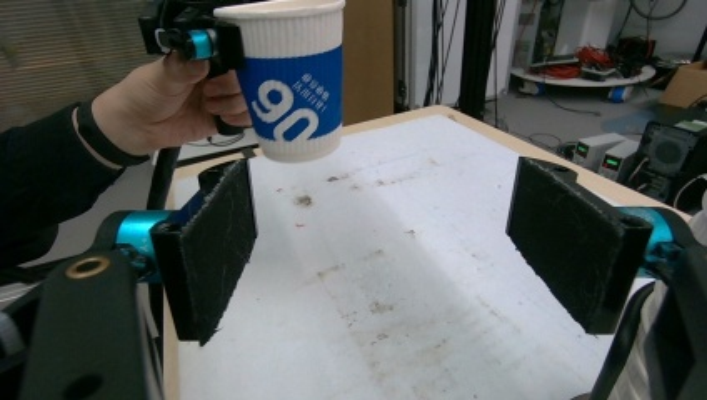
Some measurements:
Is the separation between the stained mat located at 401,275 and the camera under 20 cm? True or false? false
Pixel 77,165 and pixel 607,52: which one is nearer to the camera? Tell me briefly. Pixel 77,165 is in front.
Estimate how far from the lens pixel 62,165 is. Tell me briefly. 30.8 cm, roughly.
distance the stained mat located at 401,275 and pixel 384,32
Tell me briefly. 189.1 cm or so.
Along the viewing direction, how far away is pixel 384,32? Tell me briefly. Looks like 197.2 cm.
